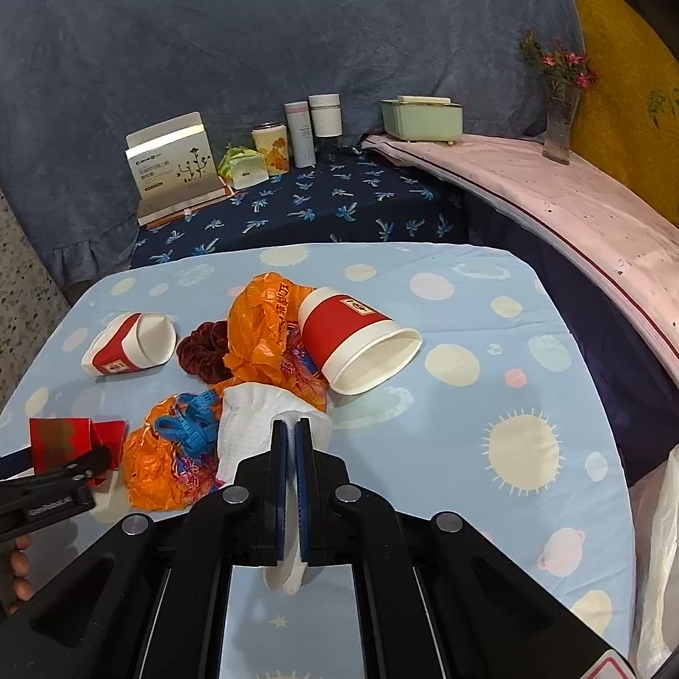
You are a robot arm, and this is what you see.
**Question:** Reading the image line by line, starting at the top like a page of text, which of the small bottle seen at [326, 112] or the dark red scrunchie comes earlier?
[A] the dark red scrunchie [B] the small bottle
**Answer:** [B] the small bottle

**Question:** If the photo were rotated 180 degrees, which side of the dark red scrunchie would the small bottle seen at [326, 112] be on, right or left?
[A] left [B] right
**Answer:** [A] left

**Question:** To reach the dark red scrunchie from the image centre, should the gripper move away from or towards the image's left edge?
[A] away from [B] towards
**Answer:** [B] towards

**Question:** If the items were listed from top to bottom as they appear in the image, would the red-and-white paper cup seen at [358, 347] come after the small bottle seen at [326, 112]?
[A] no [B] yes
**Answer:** [B] yes

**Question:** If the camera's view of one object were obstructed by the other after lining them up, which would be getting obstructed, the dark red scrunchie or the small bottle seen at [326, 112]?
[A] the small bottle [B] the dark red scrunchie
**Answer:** [A] the small bottle

